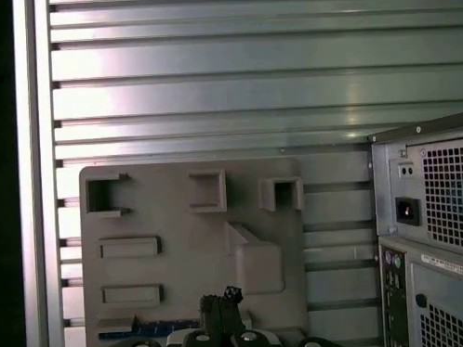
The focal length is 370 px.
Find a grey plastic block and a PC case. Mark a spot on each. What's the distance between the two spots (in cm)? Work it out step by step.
Grey plastic block: at (132, 246), depth ≈ 35.1 cm
PC case: at (437, 291), depth ≈ 27.8 cm
Difference in the image plane ≈ 24.5 cm
Depth difference = 35.1 − 27.8 = 7.3 cm
Distance = √(difference in the image plane² + depth difference²) = √(24.5² + 7.3²) = 25.6 cm
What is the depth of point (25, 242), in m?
0.366
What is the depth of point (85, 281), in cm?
35.9
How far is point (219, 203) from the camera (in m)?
0.329
